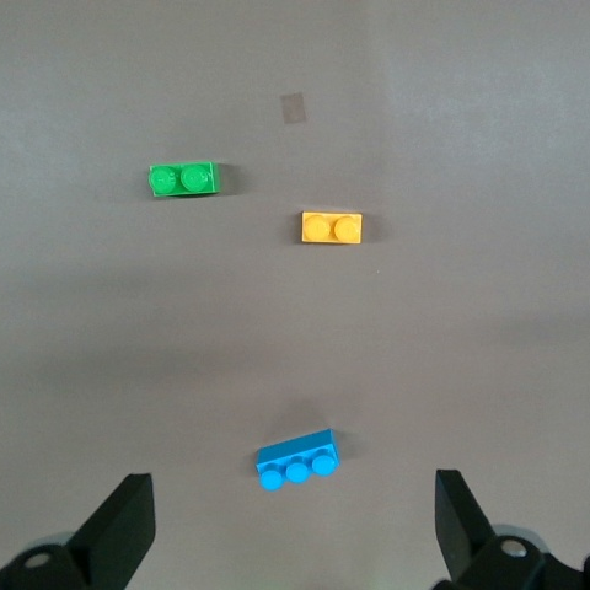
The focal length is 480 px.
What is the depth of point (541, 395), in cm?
59.7
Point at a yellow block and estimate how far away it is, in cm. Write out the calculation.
Pixel: (321, 228)
Opposite edges: (302, 227), (360, 227)
Size in pixels = 360 - 302 = 58 px
Physical size ≈ 6.0 cm
Distance from the camera = focal length * physical size / size in pixels = 480 * 6.0 / 58 = 49.7 cm
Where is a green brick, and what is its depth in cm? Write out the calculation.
Pixel: (184, 178)
Opposite edges: (149, 181), (219, 177)
Size in pixels = sqrt((219 - 149)^2 + (181 - 177)^2) = 70 px
Physical size ≈ 6.9 cm
Distance from the camera = focal length * physical size / size in pixels = 480 * 6.9 / 70 = 47.3 cm
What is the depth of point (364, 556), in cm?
64.5
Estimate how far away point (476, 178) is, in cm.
53.1
